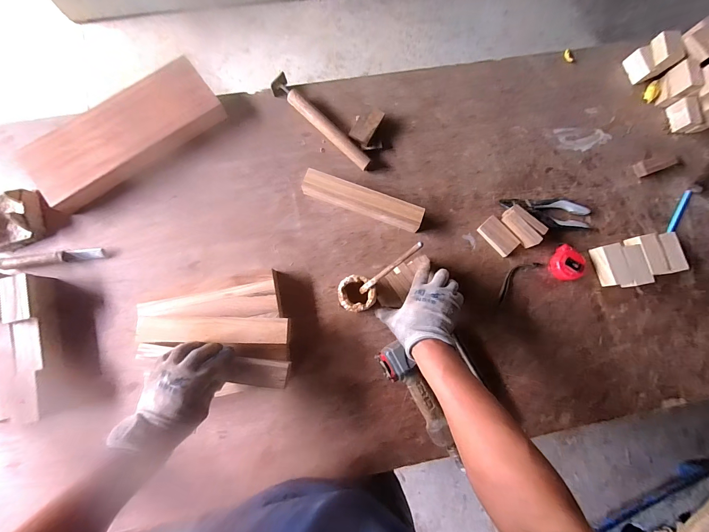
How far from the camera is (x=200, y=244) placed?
61.7 centimetres

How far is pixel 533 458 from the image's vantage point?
336mm

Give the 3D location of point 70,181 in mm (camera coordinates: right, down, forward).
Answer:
(-550, -164, 585)

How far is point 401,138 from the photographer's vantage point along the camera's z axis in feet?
2.186

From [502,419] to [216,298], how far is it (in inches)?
19.45

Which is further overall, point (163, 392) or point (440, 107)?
point (440, 107)

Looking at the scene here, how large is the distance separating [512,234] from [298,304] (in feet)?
1.539

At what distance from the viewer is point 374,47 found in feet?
4.981

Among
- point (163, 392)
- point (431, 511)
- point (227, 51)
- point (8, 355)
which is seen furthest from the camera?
point (227, 51)

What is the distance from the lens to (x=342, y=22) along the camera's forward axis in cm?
151.3

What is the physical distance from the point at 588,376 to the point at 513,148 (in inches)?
19.79

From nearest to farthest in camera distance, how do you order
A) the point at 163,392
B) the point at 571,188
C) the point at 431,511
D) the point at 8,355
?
1. the point at 163,392
2. the point at 8,355
3. the point at 571,188
4. the point at 431,511

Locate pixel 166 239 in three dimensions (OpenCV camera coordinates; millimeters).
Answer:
(-386, -54, 620)

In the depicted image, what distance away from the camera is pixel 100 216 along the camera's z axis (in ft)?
2.028

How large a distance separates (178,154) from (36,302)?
373 millimetres

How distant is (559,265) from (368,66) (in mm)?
1377

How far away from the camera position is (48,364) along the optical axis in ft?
1.800

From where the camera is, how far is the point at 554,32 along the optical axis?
1.541m

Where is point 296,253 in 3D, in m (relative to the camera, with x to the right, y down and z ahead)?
(-0.120, -0.026, 0.626)

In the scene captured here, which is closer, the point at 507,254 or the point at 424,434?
the point at 424,434

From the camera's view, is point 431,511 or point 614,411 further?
point 431,511

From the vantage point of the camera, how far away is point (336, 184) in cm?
60.1

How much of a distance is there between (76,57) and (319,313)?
1.975 metres
